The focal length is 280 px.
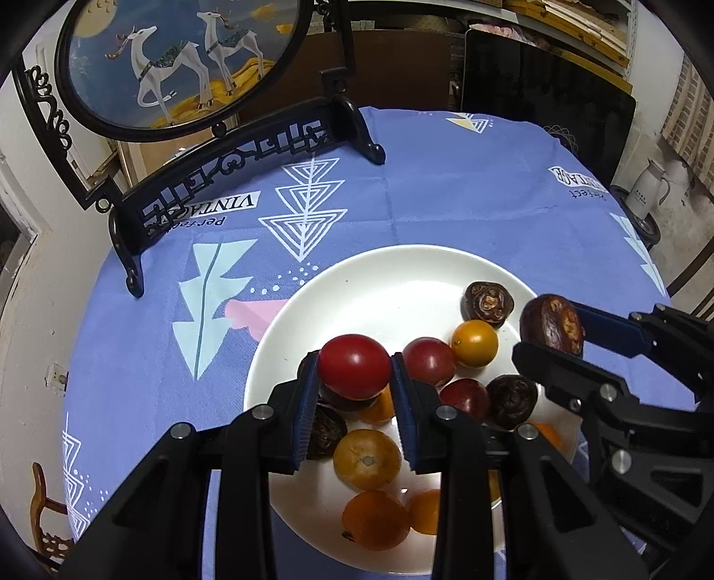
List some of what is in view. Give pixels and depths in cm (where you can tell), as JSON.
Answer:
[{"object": "white plate", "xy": [393, 277], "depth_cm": 23.1}, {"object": "large dark water chestnut", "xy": [554, 324]}, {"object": "round deer painting", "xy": [179, 58]}, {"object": "red tomato", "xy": [355, 364], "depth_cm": 10.5}, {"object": "white kettle", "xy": [647, 188]}]

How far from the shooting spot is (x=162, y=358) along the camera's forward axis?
0.738 ft

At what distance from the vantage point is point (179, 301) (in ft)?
0.84

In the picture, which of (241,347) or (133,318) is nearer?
(241,347)

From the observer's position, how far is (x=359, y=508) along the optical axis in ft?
0.41

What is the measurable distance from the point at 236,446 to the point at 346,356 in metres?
0.06

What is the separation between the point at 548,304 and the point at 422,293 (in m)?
0.13

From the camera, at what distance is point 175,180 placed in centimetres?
27.3

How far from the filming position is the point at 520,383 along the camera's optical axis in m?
0.17

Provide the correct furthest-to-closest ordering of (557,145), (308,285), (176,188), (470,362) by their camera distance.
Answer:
1. (557,145)
2. (176,188)
3. (308,285)
4. (470,362)

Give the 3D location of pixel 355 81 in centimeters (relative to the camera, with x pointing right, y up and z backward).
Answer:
(0.9, 76.2, -77.4)

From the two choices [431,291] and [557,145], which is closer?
[431,291]

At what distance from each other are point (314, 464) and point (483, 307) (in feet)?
0.57

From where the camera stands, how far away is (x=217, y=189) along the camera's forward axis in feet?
1.09

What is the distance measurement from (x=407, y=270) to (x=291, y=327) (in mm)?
107

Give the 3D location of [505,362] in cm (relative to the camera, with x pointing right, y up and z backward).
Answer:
(12.5, -5.7, -19.6)

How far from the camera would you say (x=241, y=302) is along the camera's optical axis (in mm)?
250

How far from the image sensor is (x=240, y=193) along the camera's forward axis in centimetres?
34.5
